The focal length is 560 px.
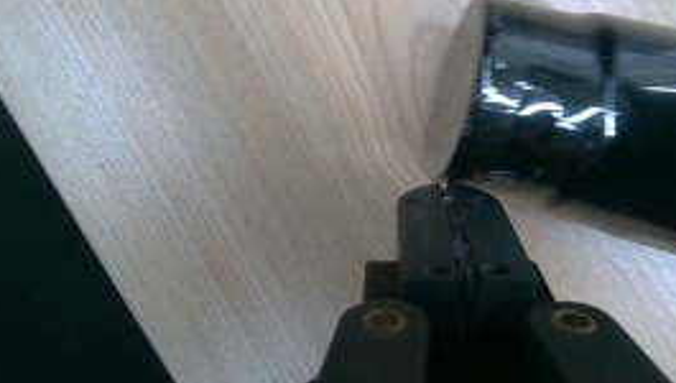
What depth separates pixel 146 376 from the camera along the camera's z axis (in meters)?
0.153

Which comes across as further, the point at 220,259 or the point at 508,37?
the point at 220,259

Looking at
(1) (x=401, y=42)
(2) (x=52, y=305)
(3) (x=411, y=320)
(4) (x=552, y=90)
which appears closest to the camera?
(3) (x=411, y=320)

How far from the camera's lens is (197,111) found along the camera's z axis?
14.1 cm

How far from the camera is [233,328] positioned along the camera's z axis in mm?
147

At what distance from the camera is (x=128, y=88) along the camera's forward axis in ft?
0.469

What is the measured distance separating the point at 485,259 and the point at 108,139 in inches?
4.14

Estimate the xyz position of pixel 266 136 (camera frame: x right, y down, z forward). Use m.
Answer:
(-0.017, -0.013, 0.139)

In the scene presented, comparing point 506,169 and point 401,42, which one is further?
point 401,42

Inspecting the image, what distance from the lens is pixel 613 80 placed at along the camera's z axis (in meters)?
0.095

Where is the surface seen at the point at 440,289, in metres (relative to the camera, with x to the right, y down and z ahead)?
(0.014, 0.014, 0.076)

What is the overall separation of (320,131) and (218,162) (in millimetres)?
27

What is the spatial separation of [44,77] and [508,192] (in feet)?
0.389

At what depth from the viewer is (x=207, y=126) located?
0.463 feet

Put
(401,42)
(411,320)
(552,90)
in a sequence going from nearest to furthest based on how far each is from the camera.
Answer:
1. (411,320)
2. (552,90)
3. (401,42)

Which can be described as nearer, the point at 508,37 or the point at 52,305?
the point at 508,37

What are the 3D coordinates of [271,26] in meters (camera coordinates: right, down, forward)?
(-0.015, -0.039, 0.136)

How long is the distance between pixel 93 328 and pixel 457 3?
125mm

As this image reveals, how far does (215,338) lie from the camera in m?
0.148

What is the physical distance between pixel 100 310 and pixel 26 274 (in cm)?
2.2

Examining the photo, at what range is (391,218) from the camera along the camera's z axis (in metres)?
0.138

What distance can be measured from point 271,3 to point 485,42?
0.196 feet

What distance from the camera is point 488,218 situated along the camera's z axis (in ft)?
0.294
